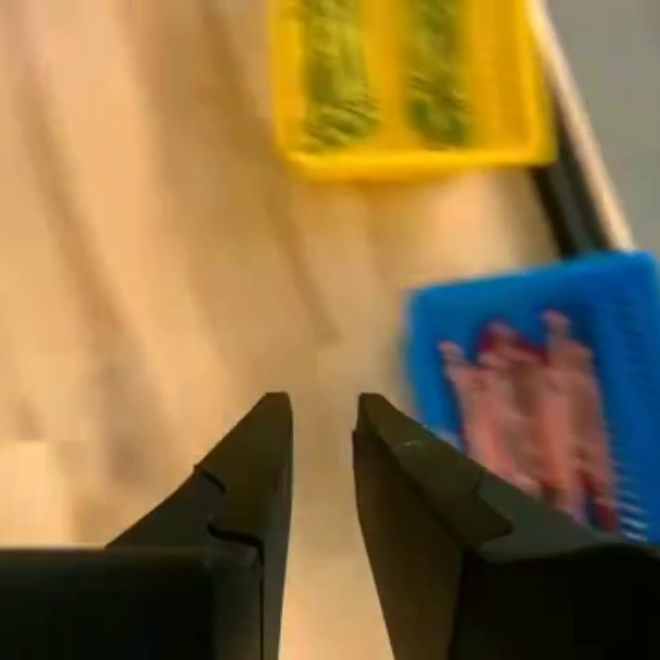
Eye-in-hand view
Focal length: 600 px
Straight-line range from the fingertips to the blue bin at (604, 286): 21.6 cm.
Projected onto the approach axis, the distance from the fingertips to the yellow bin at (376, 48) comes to 24.4 cm.
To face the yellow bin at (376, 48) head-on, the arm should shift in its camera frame up.
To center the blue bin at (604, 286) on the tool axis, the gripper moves 13.8 cm to the right and 2.2 cm down.
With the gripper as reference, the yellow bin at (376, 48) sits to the right.
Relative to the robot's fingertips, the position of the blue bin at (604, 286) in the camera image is higher.
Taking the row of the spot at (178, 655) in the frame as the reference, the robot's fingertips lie above it.
